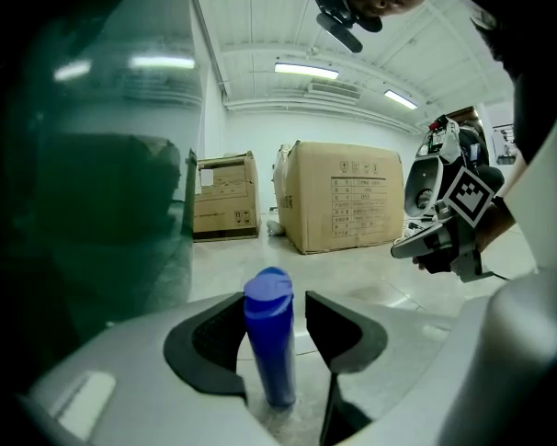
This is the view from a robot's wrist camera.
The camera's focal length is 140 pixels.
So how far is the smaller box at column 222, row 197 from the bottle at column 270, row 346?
~32.4 inches
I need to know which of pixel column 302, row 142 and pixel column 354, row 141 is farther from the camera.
pixel column 354, row 141
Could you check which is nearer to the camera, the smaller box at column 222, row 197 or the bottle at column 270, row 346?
the bottle
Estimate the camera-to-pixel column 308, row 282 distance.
~14.1 inches
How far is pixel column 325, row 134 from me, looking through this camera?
~117.4 inches
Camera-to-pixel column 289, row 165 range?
~22.6 inches
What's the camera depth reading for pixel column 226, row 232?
~32.8 inches
